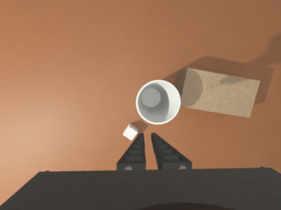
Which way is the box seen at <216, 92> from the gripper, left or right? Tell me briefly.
Right!

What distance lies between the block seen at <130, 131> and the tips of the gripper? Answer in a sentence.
That's about 17.0 centimetres.

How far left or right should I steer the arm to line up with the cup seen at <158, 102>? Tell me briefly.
Should be 4.2 centimetres right.

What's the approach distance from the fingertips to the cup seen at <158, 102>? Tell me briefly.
Still 18.5 centimetres.

